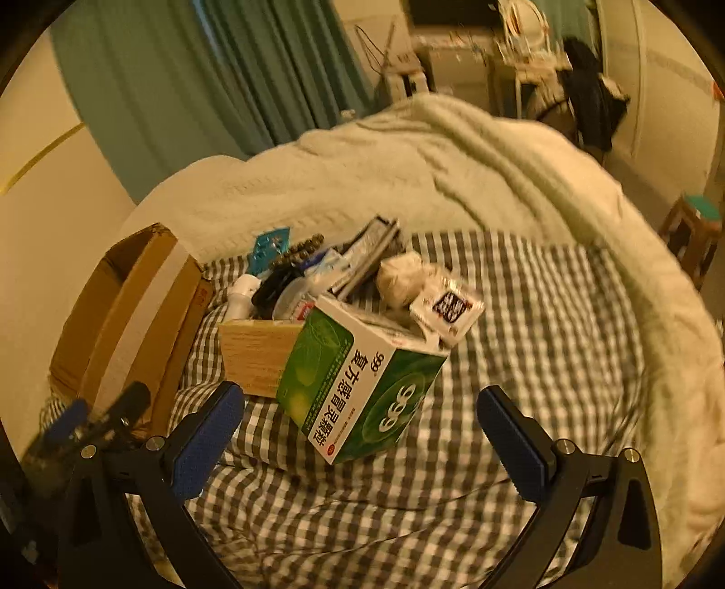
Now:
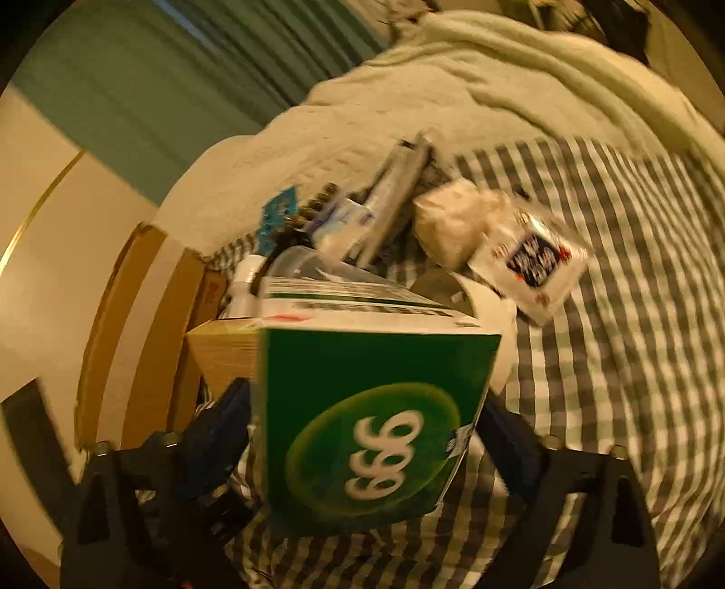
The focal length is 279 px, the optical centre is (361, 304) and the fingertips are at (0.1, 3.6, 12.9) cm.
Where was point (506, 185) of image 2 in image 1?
[441, 259]
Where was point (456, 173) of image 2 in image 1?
[410, 247]
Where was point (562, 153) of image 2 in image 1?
[484, 241]
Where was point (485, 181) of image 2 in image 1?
[428, 255]
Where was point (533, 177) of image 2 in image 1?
[460, 256]
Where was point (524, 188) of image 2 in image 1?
[453, 263]
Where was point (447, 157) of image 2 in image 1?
[407, 235]
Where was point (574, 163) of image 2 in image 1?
[491, 249]
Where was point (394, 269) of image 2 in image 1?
[357, 303]
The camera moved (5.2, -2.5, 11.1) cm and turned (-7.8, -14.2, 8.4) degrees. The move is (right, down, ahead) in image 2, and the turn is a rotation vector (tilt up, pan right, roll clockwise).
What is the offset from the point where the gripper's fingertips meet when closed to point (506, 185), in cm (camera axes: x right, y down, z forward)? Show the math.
Same point in image 1: (441, 259)
Lens distortion: too large to triangulate
Estimated depth ≈ 21.4 cm
Right of the camera ≈ 13.3 cm
Down from the camera ≈ -10.9 cm
From the fingertips = (right, down, depth) − fingertips = (13.3, -10.9, 21.4) − (0.1, 3.6, 12.9) = (13.2, -14.5, 8.5) cm
Between the fingers? no
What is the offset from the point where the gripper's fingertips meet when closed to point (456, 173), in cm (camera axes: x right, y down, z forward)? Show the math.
Same point in image 1: (410, 247)
Lens distortion: too large to triangulate
Estimated depth ≈ 24.3 cm
Right of the camera ≈ 9.4 cm
Down from the camera ≈ -12.9 cm
From the fingertips = (right, down, depth) − fingertips = (9.4, -12.9, 24.3) − (0.1, 3.6, 12.9) = (9.3, -16.5, 11.4) cm
Between the fingers? no
